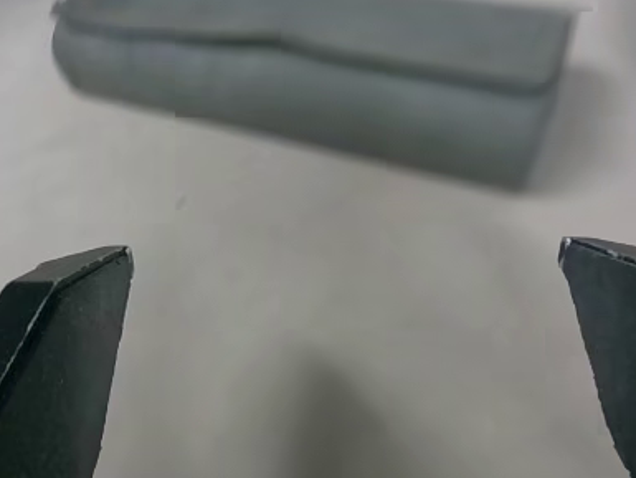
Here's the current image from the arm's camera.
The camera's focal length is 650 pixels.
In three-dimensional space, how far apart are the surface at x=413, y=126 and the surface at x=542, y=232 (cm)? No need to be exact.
4 centimeters
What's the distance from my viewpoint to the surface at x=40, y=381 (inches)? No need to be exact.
3 inches
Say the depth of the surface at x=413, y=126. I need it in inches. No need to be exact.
7 inches
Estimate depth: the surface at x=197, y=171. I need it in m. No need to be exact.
0.19 meters
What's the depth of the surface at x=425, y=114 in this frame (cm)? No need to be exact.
16 centimeters
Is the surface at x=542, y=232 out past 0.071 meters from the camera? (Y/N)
Y
